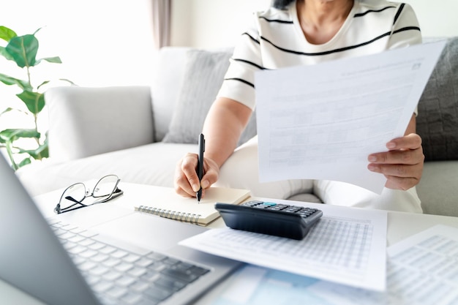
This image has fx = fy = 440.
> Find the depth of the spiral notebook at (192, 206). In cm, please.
72.7
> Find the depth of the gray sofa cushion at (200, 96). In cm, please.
156.7
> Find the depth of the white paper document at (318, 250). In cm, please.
54.7
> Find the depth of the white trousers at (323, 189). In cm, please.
98.9
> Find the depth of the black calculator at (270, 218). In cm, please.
57.8
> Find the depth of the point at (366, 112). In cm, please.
62.6
